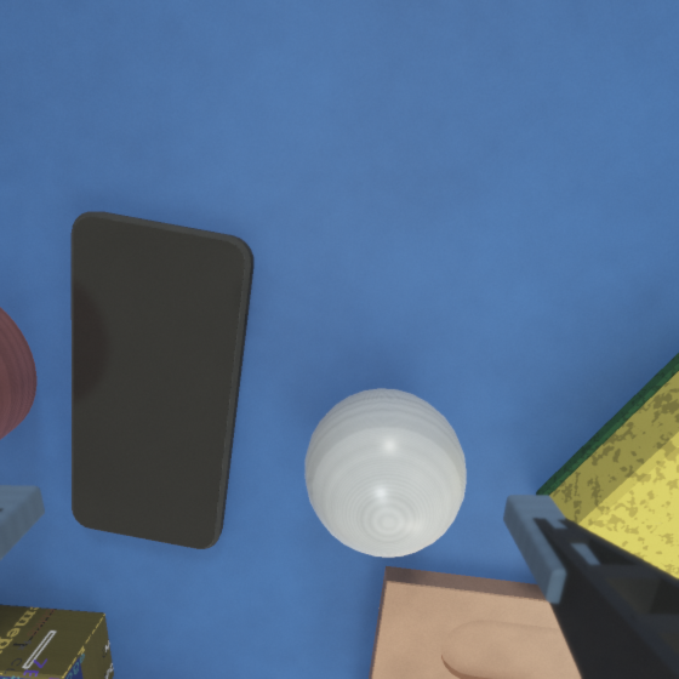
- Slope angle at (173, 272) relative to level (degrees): 0
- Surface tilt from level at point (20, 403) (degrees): 83
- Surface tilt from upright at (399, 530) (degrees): 80
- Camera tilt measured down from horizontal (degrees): 74
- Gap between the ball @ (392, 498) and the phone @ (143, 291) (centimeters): 4
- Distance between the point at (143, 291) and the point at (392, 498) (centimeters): 12
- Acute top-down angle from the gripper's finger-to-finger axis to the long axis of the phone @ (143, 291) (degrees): 82
